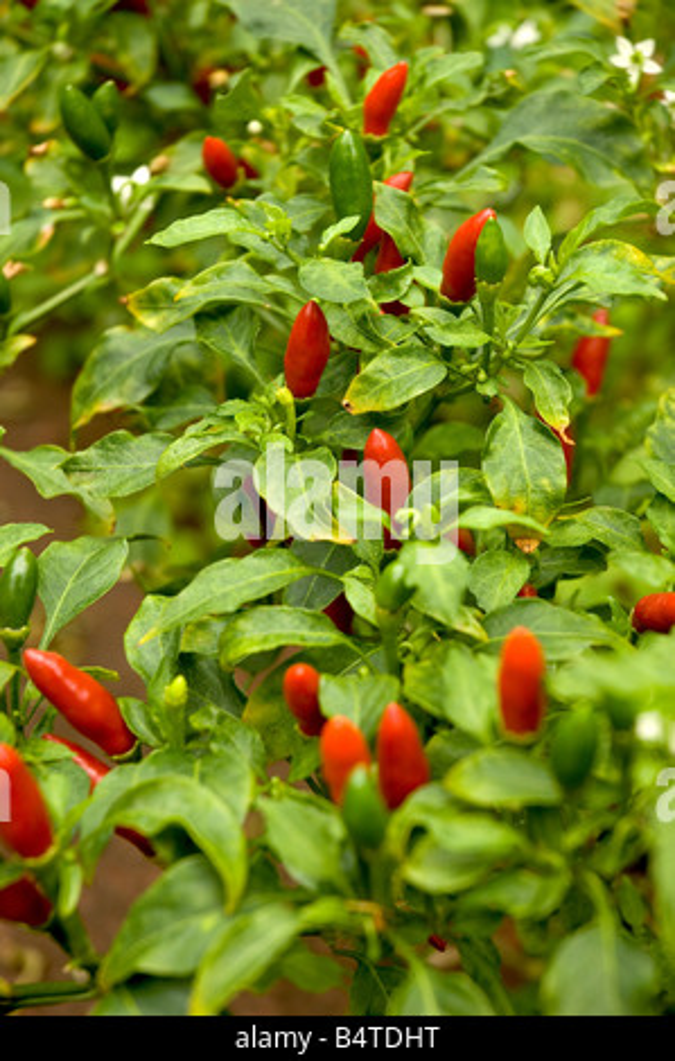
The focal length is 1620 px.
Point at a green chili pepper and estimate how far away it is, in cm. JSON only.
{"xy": [351, 181], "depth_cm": 51.1}
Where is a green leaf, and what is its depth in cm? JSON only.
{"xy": [572, 136], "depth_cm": 60.7}
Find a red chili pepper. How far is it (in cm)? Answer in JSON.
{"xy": [387, 477], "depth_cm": 48.2}
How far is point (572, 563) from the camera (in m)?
0.522
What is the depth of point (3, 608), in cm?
49.4
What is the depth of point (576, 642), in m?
0.454
